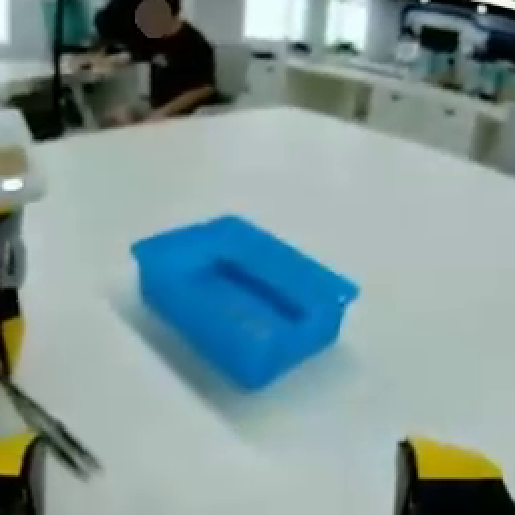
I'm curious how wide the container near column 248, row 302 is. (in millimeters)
188 mm.

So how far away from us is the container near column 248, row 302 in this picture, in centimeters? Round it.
40 cm.

